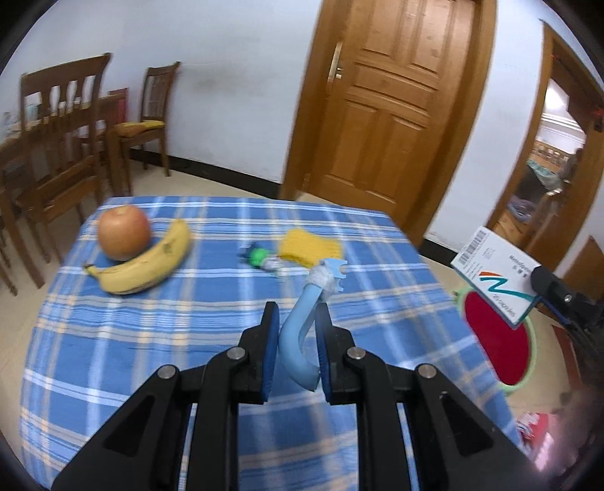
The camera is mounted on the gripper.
Who's closer to the camera, the banana near (x=146, y=264) or the bent light-blue tube near (x=300, y=332)?
bent light-blue tube
Which of the two, the blue plaid table near (x=189, y=359) or the apple near (x=123, y=232), is further from the camera?
apple
What distance is the closed wooden door near (x=385, y=112) from the camera at? Give it in m.
1.202
What's the z-distance of pixel (x=288, y=277) from the camera? Give it in m.
0.275
Compute the norm of the vector from the apple near (x=123, y=232) to the blue plaid table near (x=189, y=359). Give it in m.
0.154
Let me know the depth of pixel (x=169, y=244). Give it in m.
0.227
How far from the camera would you say pixel (x=243, y=243) is? Give it in m.
0.305
